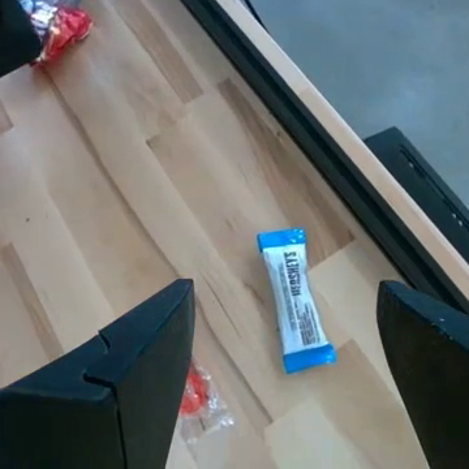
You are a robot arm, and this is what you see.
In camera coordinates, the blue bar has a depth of 281 mm.
